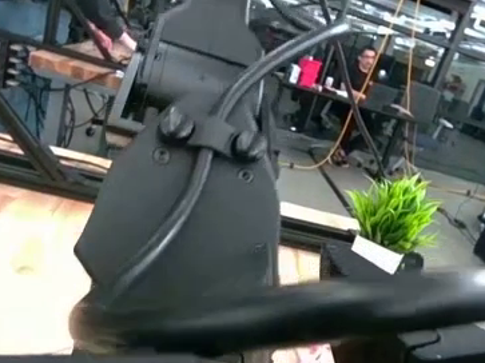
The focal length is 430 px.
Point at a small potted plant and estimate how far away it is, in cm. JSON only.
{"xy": [394, 210], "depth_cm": 58.2}
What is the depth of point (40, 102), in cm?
164.7
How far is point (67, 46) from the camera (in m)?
1.673
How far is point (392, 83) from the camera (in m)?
4.685
